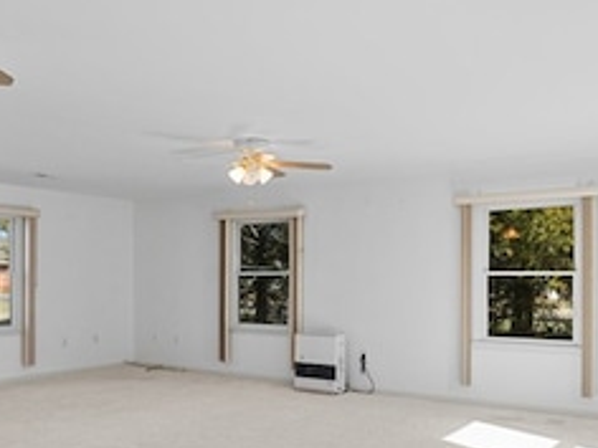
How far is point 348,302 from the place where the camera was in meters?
7.42

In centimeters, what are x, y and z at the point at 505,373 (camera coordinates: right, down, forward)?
(196, 144, 636)

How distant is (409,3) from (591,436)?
155 inches

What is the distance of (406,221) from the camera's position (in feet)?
23.2

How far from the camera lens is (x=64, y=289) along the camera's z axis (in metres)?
8.29

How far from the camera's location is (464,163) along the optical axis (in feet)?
20.4

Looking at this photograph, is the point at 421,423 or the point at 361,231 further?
the point at 361,231

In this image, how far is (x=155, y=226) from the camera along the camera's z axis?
902cm

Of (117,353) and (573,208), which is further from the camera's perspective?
(117,353)

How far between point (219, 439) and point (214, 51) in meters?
3.02

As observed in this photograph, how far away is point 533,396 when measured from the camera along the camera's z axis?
6.19 metres

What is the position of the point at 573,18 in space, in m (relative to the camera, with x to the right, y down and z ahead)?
(1.12, -0.83, 2.86)

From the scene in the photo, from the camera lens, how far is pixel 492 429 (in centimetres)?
538

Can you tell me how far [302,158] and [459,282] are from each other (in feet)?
6.69

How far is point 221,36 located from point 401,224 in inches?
173

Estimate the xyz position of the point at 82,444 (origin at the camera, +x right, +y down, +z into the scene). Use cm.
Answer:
(-160, 163, 480)

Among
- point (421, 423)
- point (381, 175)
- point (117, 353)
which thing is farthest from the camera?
point (117, 353)

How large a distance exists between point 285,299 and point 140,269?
2269mm

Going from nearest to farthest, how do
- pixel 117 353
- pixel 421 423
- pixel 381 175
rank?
pixel 421 423, pixel 381 175, pixel 117 353

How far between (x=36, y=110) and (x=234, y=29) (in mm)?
1944

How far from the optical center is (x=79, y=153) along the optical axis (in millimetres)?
5742

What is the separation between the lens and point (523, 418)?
5770 mm

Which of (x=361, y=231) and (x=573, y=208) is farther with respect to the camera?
(x=361, y=231)
